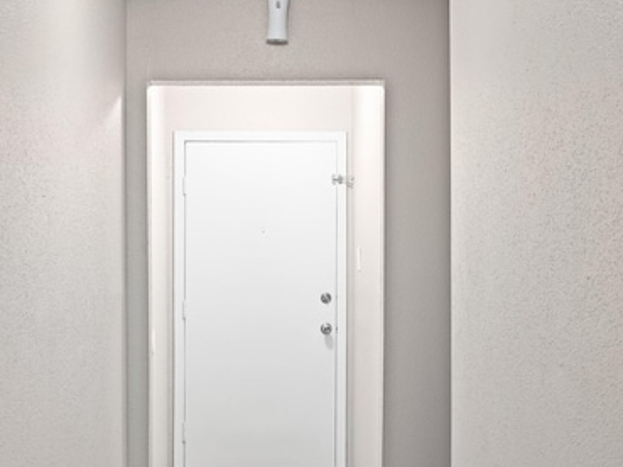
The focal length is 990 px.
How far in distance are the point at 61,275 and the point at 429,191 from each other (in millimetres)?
1758

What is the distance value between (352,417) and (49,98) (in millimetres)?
3538

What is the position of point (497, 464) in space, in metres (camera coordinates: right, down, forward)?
(0.40, 0.50, 2.15)

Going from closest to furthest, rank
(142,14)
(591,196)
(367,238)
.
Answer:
(591,196), (142,14), (367,238)

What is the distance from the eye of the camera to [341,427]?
5578 millimetres

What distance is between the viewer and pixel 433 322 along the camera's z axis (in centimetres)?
391

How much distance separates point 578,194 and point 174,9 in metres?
2.52

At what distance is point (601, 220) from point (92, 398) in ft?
6.34

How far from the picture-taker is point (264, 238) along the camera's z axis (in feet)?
18.4

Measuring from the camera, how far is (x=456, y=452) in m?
2.58

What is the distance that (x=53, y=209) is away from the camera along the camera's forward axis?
2.46m

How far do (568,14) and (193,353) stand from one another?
13.7 feet

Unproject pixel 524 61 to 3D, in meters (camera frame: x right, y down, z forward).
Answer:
(0.41, -0.33, 1.95)

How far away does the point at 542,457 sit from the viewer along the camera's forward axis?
1.81m

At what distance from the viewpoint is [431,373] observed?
3.90m

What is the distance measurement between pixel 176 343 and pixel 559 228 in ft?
13.2

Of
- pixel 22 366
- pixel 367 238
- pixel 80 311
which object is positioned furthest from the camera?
pixel 367 238

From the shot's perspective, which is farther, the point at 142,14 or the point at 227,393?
the point at 227,393

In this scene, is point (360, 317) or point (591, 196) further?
point (360, 317)

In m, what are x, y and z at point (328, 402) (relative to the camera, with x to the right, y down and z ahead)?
(0.10, 0.96, 5.58)

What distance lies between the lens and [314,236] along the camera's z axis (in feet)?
18.4

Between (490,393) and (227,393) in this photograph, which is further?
(227,393)

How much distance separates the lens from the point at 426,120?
3.89 metres
